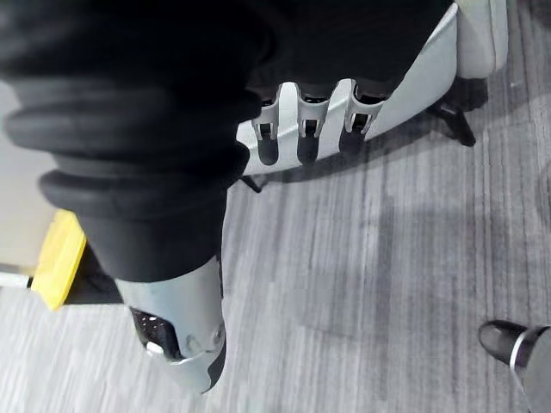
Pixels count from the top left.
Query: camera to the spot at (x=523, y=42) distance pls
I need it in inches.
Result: Close to 22.9 inches.
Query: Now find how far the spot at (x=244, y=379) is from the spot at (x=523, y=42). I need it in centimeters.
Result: ~111.8 centimeters
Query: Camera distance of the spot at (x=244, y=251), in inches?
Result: Roughly 37.4 inches.
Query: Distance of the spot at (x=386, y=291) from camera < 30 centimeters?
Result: No.
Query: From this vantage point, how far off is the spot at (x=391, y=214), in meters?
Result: Close to 0.650 meters.
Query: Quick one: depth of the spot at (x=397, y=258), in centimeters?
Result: Its depth is about 61.0 centimeters.
